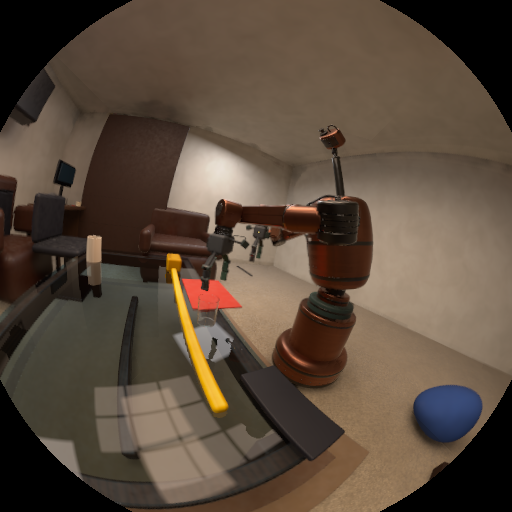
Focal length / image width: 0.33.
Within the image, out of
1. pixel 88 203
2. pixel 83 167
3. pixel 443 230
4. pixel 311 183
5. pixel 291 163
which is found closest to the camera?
pixel 443 230

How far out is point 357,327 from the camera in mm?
1686

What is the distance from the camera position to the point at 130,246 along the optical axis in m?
2.16

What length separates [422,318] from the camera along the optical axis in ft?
4.94

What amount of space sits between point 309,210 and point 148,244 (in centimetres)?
174.7

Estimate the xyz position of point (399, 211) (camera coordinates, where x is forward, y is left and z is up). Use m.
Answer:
(1.981, -2.278, 0.706)

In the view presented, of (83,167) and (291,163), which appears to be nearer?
(83,167)

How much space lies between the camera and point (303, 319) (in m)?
0.89

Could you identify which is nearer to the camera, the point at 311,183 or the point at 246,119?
the point at 246,119

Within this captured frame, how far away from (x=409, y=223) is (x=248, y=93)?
3072mm

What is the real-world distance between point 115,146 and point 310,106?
2985 millimetres

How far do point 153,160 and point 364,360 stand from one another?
3.57 metres

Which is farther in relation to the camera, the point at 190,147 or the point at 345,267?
the point at 190,147

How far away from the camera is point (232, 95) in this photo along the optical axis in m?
1.74

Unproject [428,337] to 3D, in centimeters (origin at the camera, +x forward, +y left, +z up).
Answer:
(134.2, -247.2, -116.8)

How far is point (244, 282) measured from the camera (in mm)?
2682

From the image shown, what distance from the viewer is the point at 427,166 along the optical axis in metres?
1.44

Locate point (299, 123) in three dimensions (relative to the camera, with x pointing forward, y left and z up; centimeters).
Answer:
(222.6, -73.6, 224.3)

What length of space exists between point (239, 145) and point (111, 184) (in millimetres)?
2817

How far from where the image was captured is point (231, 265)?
364.7 cm

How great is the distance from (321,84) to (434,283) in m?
3.01

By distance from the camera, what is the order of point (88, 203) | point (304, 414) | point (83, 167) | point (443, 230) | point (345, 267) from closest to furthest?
point (304, 414), point (345, 267), point (443, 230), point (88, 203), point (83, 167)

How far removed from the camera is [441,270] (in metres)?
1.36
